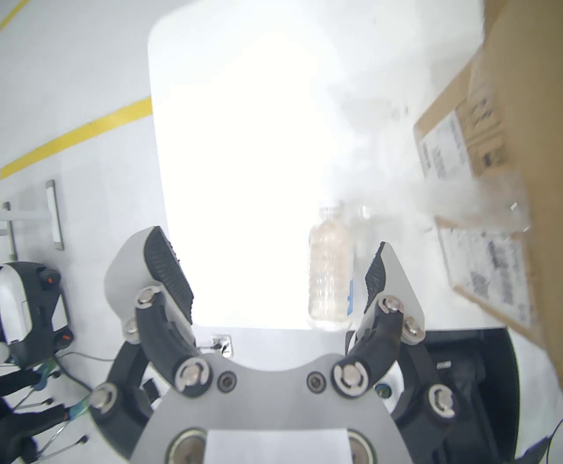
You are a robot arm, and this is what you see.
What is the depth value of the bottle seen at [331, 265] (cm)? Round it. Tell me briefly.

The bottle seen at [331, 265] lies at roughly 33 centimeters from the camera.

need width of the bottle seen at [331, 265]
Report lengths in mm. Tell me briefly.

To grasp the bottle seen at [331, 265], the gripper must open about 63 millimeters.

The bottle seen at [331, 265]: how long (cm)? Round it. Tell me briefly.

Judging from the image, the bottle seen at [331, 265] is about 21 centimeters long.

